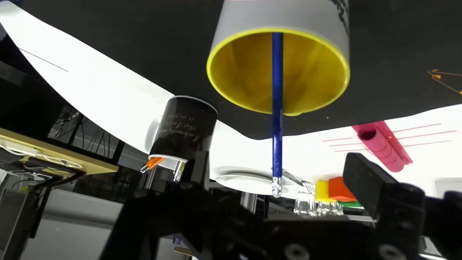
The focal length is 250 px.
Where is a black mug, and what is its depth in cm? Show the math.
Position in the image: (186, 126)
Edge pixels: (159, 124), (211, 140)
Size in the image = sqrt((211 - 159)^2 + (140 - 124)^2) = 54 px
True size ≈ 8.2 cm
Depth = focal length * true size / size in the image = 250 * 8.2 / 54 = 38.0 cm
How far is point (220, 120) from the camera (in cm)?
44.2
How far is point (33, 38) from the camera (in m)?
0.320
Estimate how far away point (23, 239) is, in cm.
109.1
